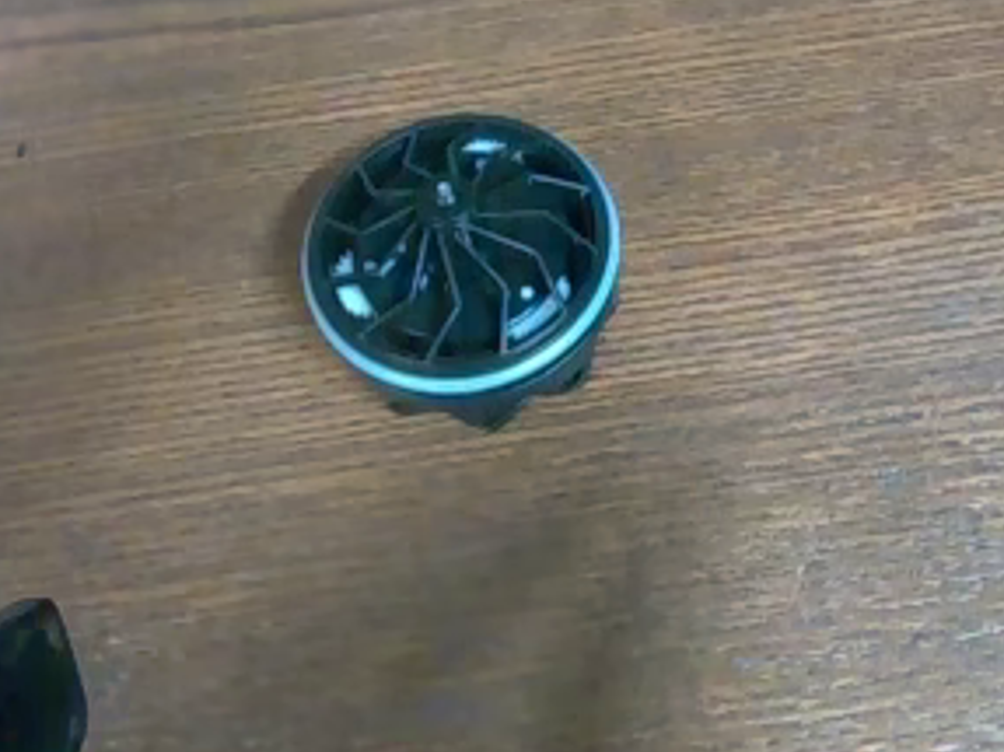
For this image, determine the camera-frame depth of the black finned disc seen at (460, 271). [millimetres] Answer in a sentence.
The range from the camera to the black finned disc seen at (460, 271) is 184 millimetres.
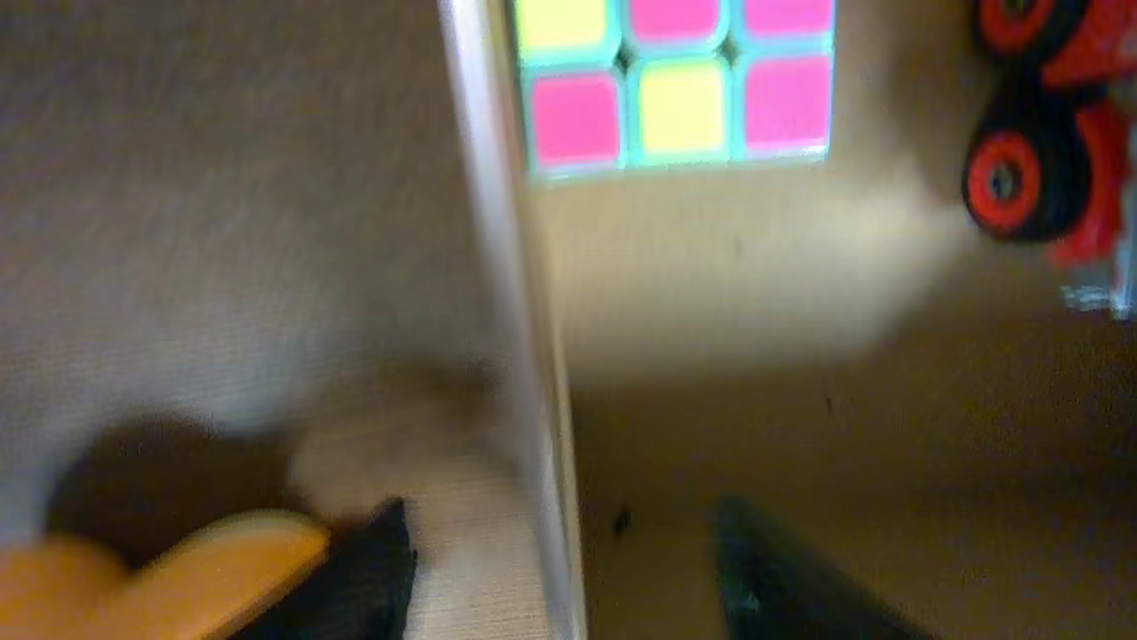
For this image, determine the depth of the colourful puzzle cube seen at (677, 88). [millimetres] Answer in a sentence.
The range from the camera to the colourful puzzle cube seen at (677, 88) is 100 millimetres.
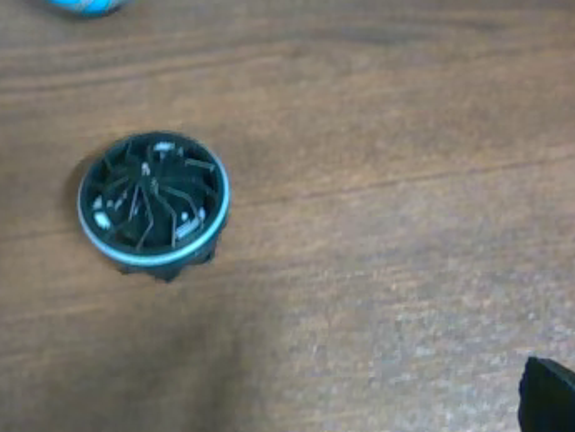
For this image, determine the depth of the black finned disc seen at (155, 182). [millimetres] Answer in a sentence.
The range from the camera to the black finned disc seen at (155, 182) is 189 millimetres.
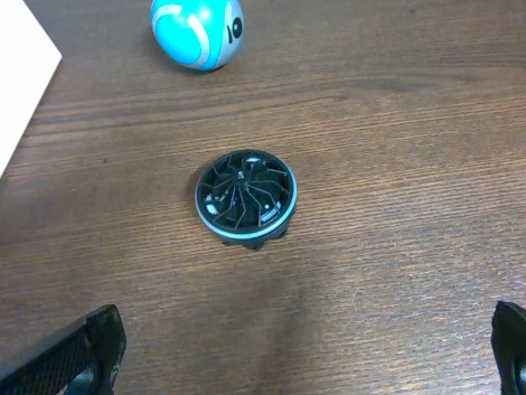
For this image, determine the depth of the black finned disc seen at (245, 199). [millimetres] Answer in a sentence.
The range from the camera to the black finned disc seen at (245, 199) is 184 millimetres.
